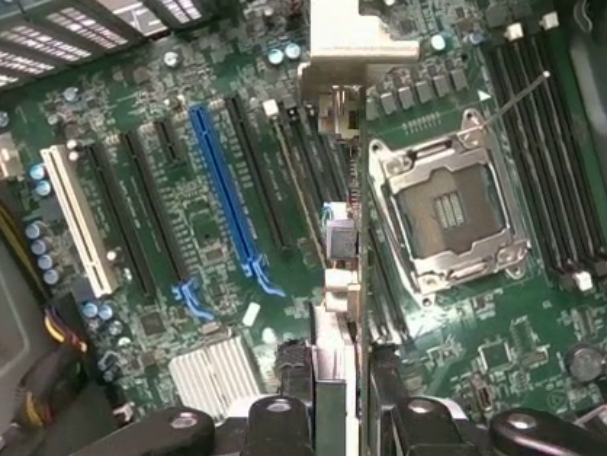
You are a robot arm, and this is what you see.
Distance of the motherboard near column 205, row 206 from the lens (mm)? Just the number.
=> 322
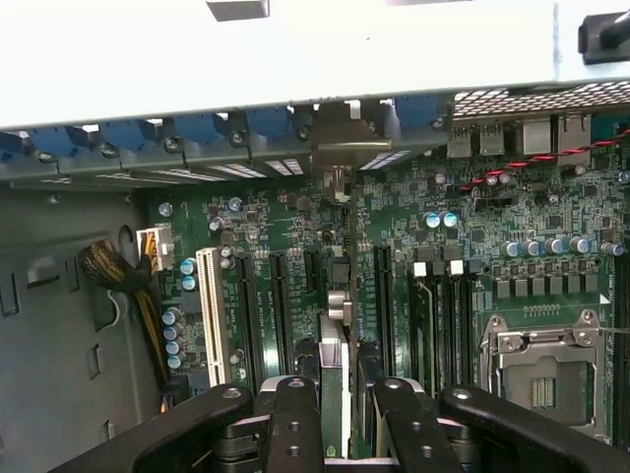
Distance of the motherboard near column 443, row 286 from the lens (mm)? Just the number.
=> 228
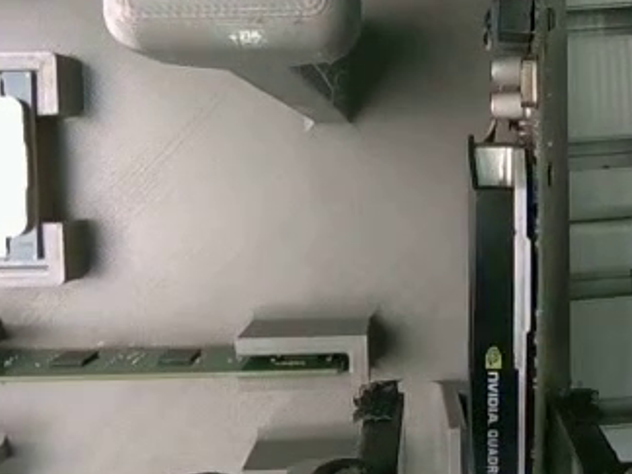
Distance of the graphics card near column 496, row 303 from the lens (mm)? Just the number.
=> 148
